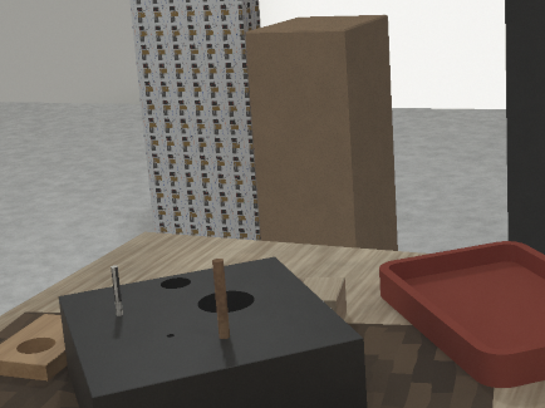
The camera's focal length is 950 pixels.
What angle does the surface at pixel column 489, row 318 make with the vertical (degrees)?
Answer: Approximately 90°.
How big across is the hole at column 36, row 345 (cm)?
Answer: Approximately 3.0 centimetres.
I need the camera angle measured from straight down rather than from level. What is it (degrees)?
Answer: Approximately 74°.
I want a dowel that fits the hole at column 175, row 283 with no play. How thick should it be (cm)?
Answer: Approximately 2.4 centimetres.
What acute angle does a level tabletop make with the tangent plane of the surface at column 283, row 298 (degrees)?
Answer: Approximately 0°.
